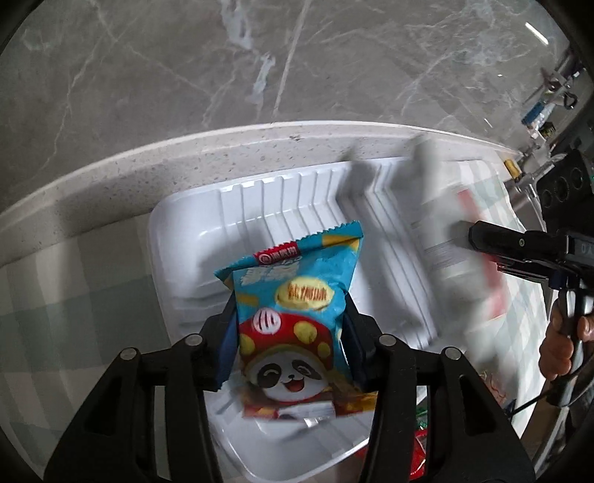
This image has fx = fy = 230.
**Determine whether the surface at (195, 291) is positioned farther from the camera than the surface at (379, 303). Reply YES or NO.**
NO

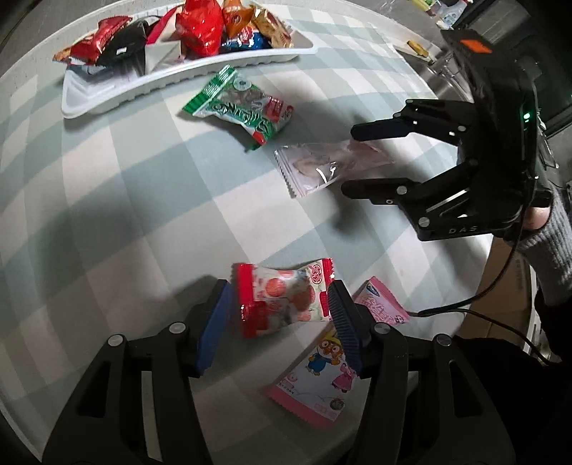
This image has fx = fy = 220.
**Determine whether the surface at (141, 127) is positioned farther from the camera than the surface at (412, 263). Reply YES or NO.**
NO

